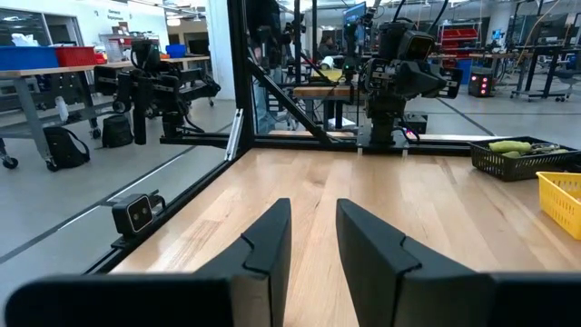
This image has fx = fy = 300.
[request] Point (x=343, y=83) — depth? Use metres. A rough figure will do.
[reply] 2.1 metres
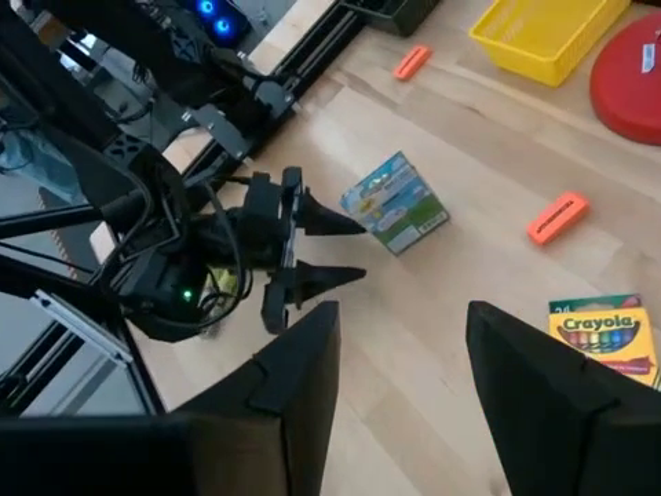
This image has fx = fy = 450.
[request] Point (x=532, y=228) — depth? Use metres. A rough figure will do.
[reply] 0.4 metres
